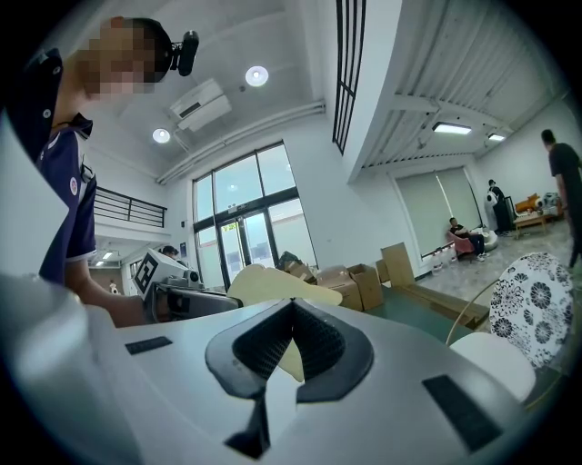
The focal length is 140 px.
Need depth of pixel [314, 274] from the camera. 252 cm
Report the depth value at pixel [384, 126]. 167 cm
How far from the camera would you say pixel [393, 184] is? 284 cm
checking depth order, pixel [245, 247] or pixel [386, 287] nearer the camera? pixel [386, 287]
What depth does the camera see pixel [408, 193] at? 283 cm
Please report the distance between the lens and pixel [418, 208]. 273 cm
